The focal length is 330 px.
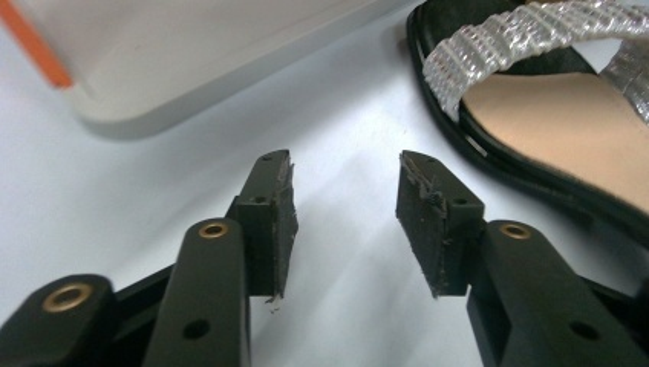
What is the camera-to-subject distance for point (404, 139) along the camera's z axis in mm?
146

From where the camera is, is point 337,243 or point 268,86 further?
point 268,86

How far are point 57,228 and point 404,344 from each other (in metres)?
0.122

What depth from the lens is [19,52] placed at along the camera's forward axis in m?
0.149

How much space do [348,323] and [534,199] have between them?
95 millimetres

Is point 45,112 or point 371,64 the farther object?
point 371,64

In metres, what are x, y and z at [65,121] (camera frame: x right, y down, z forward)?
(-0.104, -0.025, 0.133)

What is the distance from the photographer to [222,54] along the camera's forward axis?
0.488 ft

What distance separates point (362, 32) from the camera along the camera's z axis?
0.590ft

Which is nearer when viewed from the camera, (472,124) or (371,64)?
(472,124)

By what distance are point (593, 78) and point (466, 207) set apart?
0.435ft

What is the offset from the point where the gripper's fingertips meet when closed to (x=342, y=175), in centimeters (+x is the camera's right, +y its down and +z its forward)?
(-0.3, -1.0, 2.1)

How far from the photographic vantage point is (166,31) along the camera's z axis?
0.153 m

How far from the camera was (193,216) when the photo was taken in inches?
4.67

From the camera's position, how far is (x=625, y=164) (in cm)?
12.4

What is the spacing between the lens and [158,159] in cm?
12.8

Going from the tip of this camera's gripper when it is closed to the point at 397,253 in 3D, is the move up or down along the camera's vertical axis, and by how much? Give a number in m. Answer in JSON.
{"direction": "down", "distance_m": 0.019}

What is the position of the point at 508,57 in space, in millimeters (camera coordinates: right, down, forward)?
(70, -47, 123)

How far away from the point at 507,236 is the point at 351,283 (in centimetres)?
5.6

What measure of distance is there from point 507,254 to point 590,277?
0.089 meters

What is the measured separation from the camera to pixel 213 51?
0.149 m

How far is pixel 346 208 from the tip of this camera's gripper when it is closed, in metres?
0.014

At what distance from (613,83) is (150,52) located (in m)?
0.208

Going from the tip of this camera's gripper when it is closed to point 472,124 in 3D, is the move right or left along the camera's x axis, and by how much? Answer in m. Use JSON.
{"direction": "right", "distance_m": 0.050}

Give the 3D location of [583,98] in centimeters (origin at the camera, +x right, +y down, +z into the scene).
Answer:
(11.4, -3.7, 14.4)
